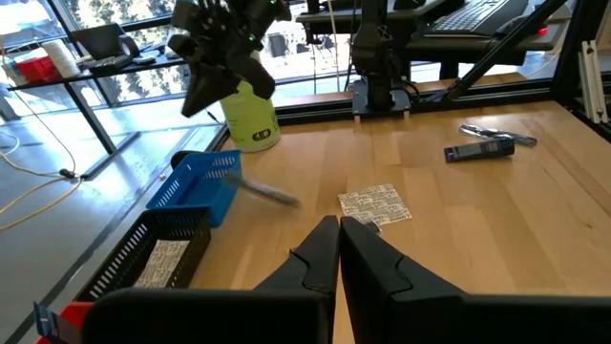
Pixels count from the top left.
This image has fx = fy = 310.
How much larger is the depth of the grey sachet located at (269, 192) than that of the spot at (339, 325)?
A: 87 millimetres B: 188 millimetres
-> B
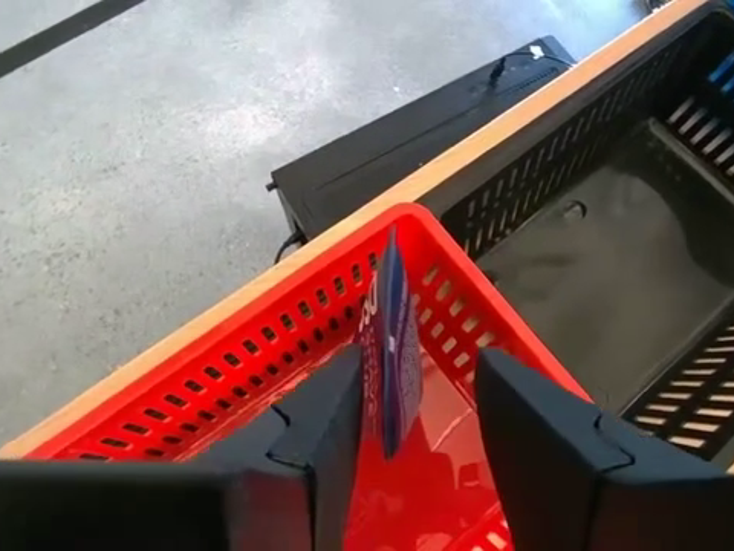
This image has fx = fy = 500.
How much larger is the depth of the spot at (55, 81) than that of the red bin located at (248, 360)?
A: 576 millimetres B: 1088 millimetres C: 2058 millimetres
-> B
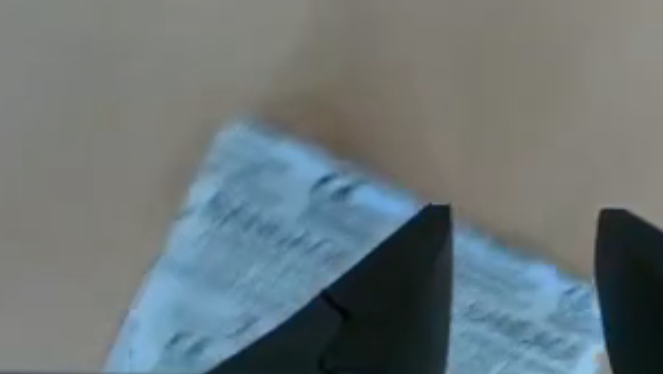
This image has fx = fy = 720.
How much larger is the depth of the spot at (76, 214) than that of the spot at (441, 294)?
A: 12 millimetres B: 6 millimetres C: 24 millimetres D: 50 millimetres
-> D
